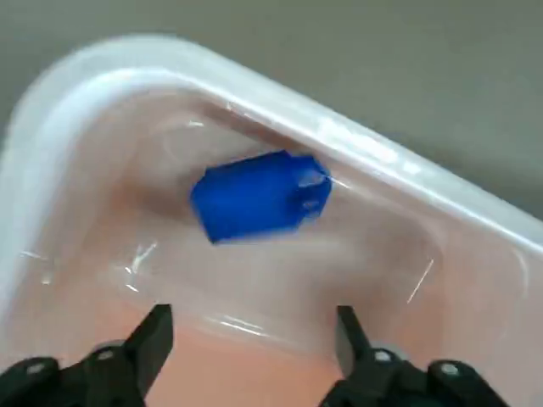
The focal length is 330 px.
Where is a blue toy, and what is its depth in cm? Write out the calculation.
Position in the image: (262, 197)
Edge pixels: (195, 213), (332, 179)
Span in pixels = √((332 − 195)² + (213 − 179)²) = 141 px
Real span ≈ 11.1 cm
Distance from the camera = focal length × real span / span in pixels = 330 × 11.1 / 141 = 26.0 cm
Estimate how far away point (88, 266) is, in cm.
27.7
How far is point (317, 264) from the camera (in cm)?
30.9
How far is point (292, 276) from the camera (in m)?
0.310
